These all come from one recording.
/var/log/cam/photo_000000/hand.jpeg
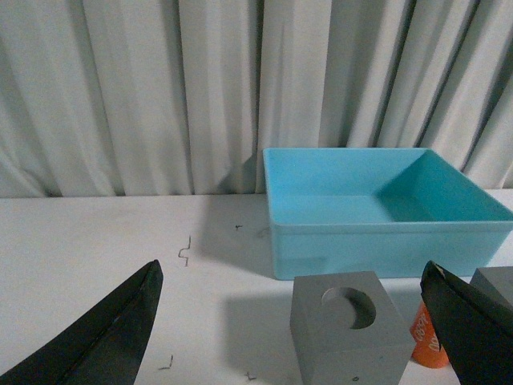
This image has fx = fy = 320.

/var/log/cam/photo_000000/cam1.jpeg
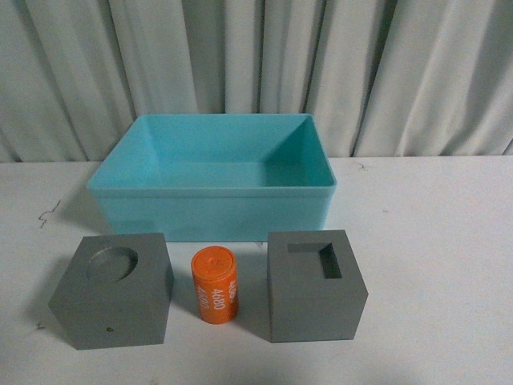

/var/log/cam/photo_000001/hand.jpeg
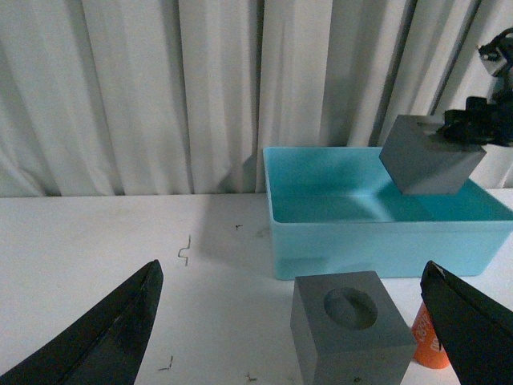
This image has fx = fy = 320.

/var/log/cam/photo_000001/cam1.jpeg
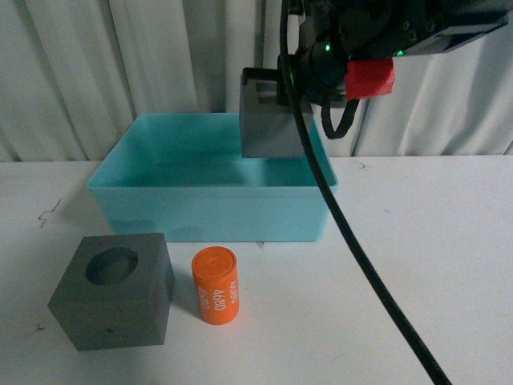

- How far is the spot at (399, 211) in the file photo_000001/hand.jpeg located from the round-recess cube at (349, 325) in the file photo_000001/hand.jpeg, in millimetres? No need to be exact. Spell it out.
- Three hundred forty-seven millimetres.
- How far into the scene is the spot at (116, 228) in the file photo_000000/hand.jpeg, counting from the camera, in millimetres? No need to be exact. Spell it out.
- Five hundred forty-four millimetres.
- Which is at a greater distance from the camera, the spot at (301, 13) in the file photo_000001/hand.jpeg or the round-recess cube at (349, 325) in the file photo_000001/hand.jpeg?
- The spot at (301, 13) in the file photo_000001/hand.jpeg.
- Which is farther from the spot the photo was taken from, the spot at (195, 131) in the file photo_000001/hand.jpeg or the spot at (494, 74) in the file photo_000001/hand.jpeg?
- The spot at (195, 131) in the file photo_000001/hand.jpeg.
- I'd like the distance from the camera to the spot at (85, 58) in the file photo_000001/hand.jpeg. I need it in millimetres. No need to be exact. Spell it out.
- Four hundred eighty-four millimetres.
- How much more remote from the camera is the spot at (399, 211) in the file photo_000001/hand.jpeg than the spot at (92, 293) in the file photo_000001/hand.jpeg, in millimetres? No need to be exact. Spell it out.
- One hundred sixty-seven millimetres.
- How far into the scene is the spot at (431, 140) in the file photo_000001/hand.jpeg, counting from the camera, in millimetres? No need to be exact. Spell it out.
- Three hundred forty-one millimetres.
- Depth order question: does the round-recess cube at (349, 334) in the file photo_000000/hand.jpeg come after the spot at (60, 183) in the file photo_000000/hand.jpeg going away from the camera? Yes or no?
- No.
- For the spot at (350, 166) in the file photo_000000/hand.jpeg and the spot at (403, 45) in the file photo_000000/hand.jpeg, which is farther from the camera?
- The spot at (350, 166) in the file photo_000000/hand.jpeg.
